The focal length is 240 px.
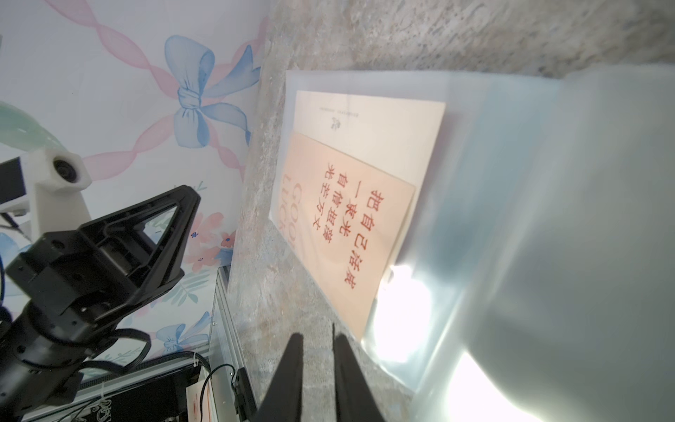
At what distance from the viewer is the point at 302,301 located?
0.789 feet

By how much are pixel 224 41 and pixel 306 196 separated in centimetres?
28.9

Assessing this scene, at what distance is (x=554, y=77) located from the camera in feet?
0.29

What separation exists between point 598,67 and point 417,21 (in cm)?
8.4

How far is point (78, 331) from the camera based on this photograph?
0.484 ft

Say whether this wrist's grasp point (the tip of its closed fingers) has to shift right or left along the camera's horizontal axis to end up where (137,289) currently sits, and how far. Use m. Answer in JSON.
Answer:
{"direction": "left", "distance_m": 0.136}

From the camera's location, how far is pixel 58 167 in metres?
0.19

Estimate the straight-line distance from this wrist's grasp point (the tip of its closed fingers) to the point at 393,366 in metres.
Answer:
0.05

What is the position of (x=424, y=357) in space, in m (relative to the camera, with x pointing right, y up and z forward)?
(0.047, -0.062, 0.107)

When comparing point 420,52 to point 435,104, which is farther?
point 420,52

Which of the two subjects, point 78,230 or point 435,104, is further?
point 78,230

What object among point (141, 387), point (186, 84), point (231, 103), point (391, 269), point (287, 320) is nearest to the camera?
point (391, 269)

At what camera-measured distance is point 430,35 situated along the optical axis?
0.12 meters

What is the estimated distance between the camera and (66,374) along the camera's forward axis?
191 millimetres

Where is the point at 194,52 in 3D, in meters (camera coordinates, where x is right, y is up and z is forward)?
(-0.176, 0.204, 0.326)

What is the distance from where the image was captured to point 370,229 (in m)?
0.13

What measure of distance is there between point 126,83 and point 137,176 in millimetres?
124

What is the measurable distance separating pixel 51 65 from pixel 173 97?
0.12m

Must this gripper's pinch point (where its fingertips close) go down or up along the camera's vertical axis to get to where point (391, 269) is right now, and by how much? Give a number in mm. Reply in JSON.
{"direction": "up", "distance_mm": 23}

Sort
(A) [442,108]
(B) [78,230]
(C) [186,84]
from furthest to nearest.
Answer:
(C) [186,84]
(B) [78,230]
(A) [442,108]

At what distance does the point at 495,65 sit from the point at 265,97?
0.836 feet

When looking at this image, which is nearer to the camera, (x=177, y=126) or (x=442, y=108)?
(x=442, y=108)

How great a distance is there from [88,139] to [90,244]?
230 mm

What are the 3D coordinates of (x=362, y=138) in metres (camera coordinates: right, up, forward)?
(0.023, 0.039, 0.137)

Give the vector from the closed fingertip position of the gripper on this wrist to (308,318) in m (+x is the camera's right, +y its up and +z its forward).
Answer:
(-0.015, -0.047, 0.137)

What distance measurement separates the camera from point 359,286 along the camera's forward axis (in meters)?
0.14

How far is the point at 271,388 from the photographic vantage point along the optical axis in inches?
2.63
